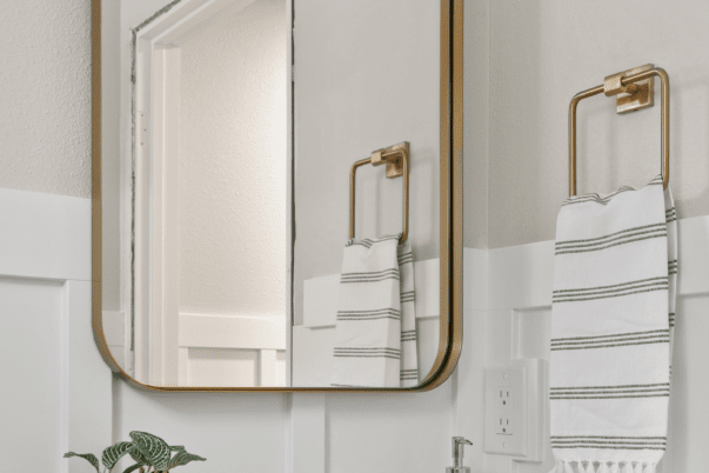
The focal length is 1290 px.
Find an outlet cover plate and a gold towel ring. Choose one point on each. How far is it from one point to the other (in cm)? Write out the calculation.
Outlet cover plate: pixel (516, 410), depth ≈ 149.8 cm
Gold towel ring: pixel (626, 101), depth ≈ 136.2 cm
Offset in the image plane ≈ 34.3 cm
Depth offset = 149.8 − 136.2 = 13.6 cm
Distance = √(offset in the image plane² + depth offset²) = √(34.3² + 13.6²) = 36.9 cm
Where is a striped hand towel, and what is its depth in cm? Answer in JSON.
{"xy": [613, 338], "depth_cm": 131.3}
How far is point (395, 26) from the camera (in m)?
1.437
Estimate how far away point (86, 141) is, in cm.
124.4
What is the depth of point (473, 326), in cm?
153.3
